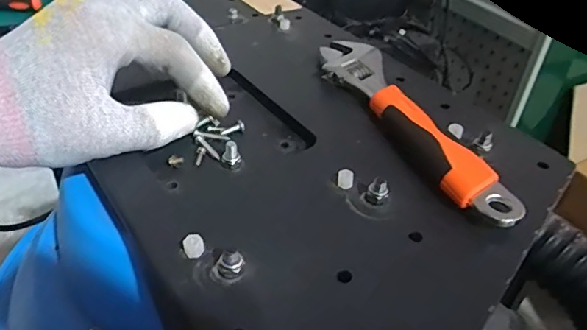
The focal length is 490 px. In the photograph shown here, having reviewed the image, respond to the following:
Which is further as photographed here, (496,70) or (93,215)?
(496,70)

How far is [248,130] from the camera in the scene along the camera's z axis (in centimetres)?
28.8

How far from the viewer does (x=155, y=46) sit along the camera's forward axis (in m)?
0.245

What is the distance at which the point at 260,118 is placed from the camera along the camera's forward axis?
30.0cm

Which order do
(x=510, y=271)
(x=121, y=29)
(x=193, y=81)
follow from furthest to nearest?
(x=193, y=81) > (x=121, y=29) > (x=510, y=271)

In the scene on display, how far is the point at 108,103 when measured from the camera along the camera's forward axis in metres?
0.237

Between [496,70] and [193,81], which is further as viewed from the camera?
[496,70]

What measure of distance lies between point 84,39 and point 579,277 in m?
0.294

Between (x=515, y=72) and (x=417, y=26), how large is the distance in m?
0.300

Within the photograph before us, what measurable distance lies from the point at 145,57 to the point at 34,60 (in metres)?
0.050

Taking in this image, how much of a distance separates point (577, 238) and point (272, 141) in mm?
189

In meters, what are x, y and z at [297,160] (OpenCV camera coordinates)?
(0.002, -0.003, 0.265)

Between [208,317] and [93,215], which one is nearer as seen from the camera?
[208,317]

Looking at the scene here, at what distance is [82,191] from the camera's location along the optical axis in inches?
10.24

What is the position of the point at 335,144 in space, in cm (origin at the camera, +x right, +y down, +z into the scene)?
(2.3, -1.2, 27.2)

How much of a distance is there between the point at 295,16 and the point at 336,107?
0.144 meters

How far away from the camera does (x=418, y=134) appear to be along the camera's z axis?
0.851 ft

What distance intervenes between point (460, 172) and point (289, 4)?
25.5 centimetres

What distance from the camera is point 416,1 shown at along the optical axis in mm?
1016

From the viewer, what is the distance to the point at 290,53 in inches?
14.06

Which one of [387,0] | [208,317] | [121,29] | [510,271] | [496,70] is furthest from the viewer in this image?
[496,70]

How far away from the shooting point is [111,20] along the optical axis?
9.25 inches

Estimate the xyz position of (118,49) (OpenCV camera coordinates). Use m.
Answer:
(-0.085, -0.056, 0.237)
